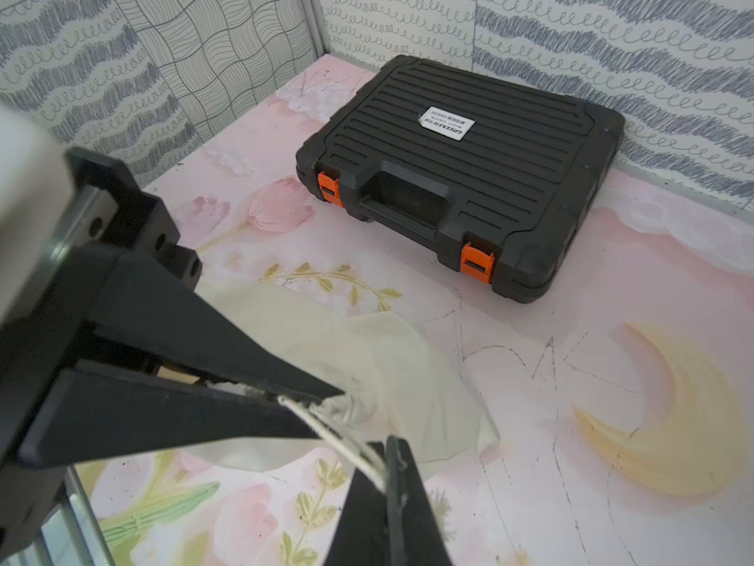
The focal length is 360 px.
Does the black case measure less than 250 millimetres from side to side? no
